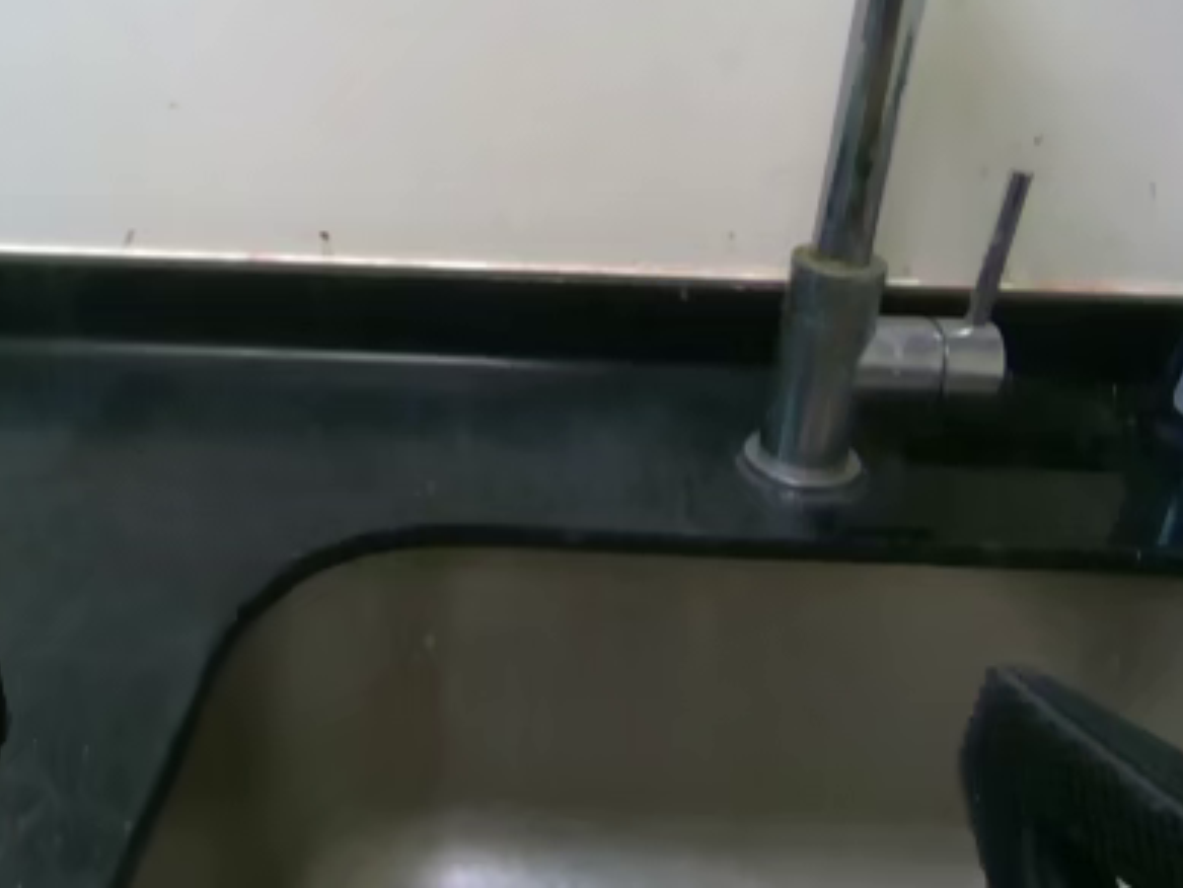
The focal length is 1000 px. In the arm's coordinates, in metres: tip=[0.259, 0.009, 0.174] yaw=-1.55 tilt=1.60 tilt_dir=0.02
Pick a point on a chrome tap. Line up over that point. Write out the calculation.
Chrome tap: pixel (846, 351)
Going straight down, the gripper lands: below the picture
Gap right in the picture ≈ 0.138 m
Gap up in the picture ≈ 0.283 m
Picture right, in the arm's axes = (cos(yaw), sin(yaw)) = (cos(-1.55), sin(-1.55)) = (0.021, -1.000)
Picture up, in the arm's axes = (-sin(yaw), cos(yaw)) = (1.000, 0.021)
Move = gap right × picture right + gap up × picture up = 0.138 × (0.021, -1.000) + 0.283 × (1.000, 0.021) = (0.286, -0.132) m
Goal = tip + move = (0.259, 0.009) + (0.286, -0.132) = (0.545, -0.123) m
Length of the move = √(0.286² + (-0.132)²) = 0.315 m
Lined up before the move (within 0.02 m)? 0.315 ≥ 0.02, so no
